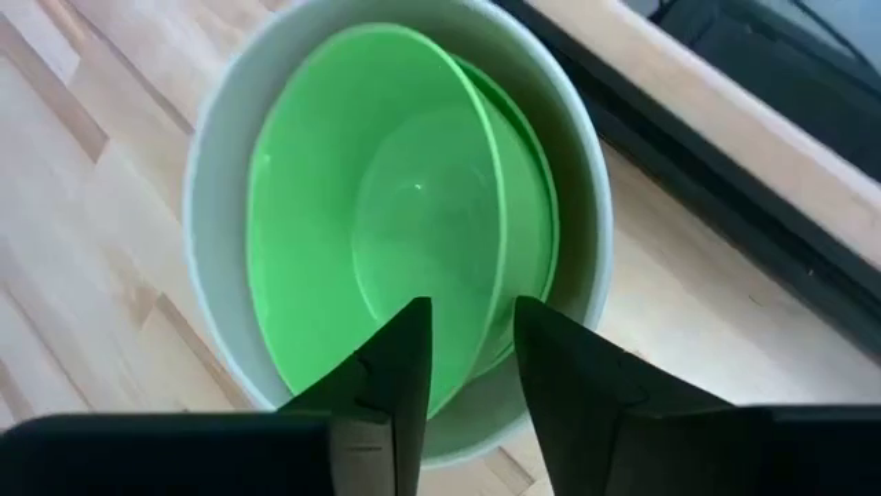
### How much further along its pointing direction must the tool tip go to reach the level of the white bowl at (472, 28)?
4.2 cm

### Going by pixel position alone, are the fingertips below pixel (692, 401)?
No

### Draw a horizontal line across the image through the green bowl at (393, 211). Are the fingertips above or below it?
Below

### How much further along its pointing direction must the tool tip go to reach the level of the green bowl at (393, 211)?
7.7 cm

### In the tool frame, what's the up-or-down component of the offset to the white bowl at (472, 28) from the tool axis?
6.9 cm up

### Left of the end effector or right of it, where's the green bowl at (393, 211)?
Left

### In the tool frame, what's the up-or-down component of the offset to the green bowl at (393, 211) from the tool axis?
0.6 cm up

